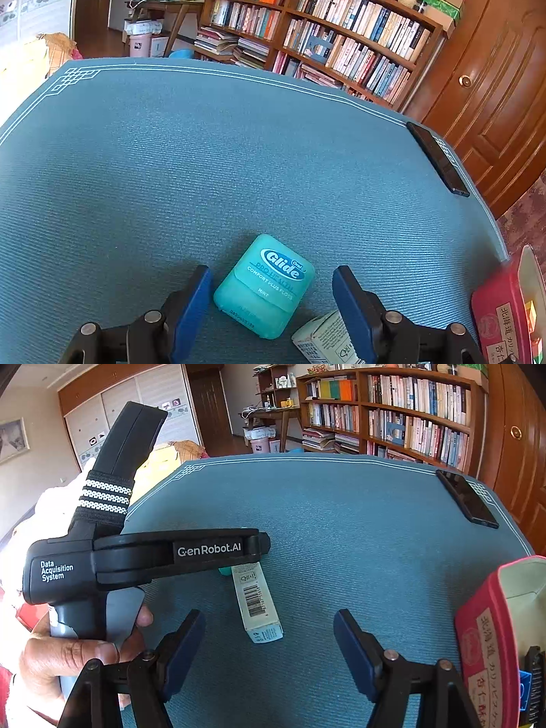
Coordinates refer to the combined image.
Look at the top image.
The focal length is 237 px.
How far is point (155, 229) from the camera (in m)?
0.137
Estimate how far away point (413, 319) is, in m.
0.147
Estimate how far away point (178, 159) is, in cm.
17.6
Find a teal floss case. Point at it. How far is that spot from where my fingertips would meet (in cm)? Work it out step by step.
Where the fingertips would meet: pixel (270, 271), depth ≈ 13.1 cm
Teal floss case: pixel (264, 287), depth ≈ 11.9 cm
Forward = object depth − fingertip depth = 11.9 − 13.1 = -1.2 cm
Right of the fingertips ≈ -0.3 cm
Down from the fingertips ≈ 0.5 cm
Distance = √(forward² + right² + down²) = √((-1.2)² + (-0.3)² + 0.5²) = 1.3 cm
